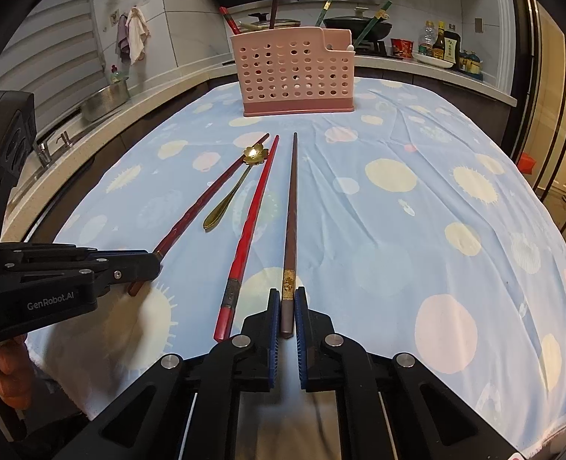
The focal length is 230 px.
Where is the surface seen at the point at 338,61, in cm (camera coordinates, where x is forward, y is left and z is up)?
(27.4, -8.2, 25.7)

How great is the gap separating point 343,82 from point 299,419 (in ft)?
1.33

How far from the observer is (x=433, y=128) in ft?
0.92

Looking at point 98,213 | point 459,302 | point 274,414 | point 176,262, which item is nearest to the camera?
point 274,414

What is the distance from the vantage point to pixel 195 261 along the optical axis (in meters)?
0.16

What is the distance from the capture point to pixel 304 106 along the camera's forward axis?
0.33 m

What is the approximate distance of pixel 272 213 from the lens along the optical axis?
180 mm

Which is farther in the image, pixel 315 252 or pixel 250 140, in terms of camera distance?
pixel 250 140

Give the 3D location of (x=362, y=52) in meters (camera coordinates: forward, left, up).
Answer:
(0.738, -0.337, 0.778)

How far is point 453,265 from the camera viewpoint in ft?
0.42

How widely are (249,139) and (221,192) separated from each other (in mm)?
111

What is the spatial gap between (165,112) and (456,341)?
815 mm

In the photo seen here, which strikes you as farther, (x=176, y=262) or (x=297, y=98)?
(x=297, y=98)

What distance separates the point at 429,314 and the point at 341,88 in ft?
1.12

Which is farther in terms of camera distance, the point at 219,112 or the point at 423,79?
the point at 423,79

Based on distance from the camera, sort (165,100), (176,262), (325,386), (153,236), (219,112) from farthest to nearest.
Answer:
1. (165,100)
2. (219,112)
3. (153,236)
4. (176,262)
5. (325,386)

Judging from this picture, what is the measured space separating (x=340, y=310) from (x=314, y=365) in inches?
2.31

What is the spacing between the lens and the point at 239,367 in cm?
6.5

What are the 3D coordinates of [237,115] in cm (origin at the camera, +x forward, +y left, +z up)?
(36.2, 7.9, 19.9)

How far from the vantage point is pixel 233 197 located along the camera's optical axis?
0.658 ft

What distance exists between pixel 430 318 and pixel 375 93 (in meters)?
0.48

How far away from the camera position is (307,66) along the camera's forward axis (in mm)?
285

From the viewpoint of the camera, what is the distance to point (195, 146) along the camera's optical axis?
293 mm
